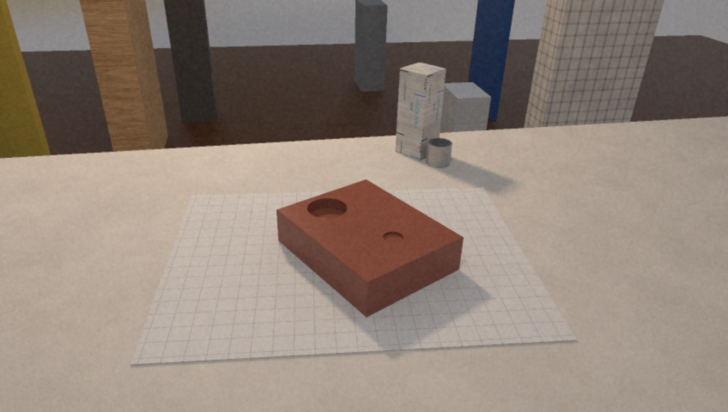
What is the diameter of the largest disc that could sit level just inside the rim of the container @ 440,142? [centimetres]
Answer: 2.7
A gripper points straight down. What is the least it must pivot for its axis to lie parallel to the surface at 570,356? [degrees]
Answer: 90
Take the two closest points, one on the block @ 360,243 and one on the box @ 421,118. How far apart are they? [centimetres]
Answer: 14.5
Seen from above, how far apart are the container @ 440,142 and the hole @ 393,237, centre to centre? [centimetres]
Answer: 24.3
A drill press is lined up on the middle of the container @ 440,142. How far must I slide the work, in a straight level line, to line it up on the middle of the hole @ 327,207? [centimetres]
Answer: 22.6
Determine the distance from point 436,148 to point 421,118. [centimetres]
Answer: 4.1
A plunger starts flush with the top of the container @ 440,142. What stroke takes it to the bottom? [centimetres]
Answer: 2.1
